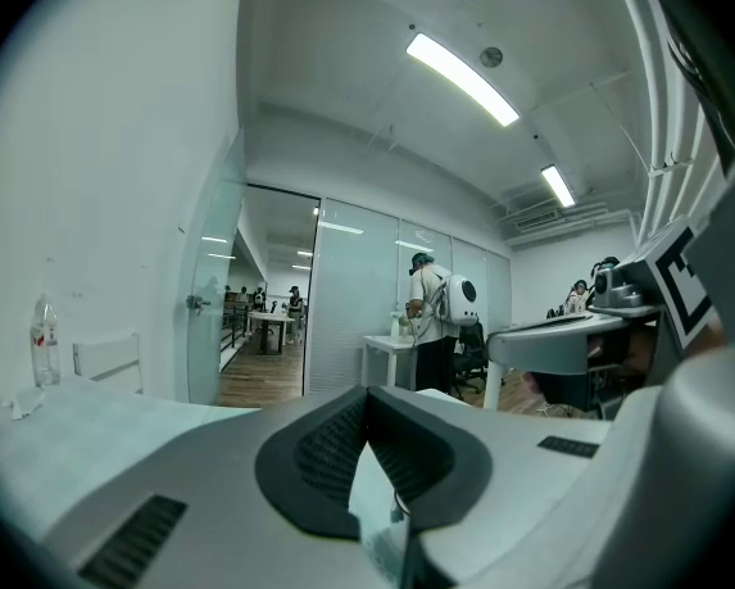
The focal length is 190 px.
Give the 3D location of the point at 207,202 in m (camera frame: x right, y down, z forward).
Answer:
(-0.998, -0.571, 0.919)

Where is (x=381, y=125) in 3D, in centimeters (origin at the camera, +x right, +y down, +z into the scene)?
(18.4, -207.6, 190.0)

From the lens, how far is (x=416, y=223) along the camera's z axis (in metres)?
2.574

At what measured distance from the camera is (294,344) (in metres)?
4.240

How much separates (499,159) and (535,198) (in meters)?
1.483

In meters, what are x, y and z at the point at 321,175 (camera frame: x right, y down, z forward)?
(-0.544, -1.415, 2.028)

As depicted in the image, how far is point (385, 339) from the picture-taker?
1.899 meters

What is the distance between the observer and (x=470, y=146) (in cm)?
207.0

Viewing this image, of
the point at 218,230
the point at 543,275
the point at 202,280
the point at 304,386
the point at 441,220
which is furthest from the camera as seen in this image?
the point at 543,275

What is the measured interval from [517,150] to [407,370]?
11.134 ft

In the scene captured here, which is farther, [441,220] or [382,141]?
[441,220]

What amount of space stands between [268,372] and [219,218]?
2.124m

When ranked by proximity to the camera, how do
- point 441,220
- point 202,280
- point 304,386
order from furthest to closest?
point 441,220 > point 304,386 > point 202,280

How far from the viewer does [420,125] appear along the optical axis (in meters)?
1.854

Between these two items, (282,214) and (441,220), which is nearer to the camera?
(282,214)

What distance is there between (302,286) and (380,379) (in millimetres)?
2519

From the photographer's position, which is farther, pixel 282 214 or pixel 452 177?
pixel 452 177

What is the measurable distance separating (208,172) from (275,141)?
1364mm

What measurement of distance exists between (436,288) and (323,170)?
1882 mm

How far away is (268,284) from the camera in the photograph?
359.7 centimetres

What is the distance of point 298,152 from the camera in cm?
190.8

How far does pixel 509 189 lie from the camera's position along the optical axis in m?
2.760

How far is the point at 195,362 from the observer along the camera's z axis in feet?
3.019
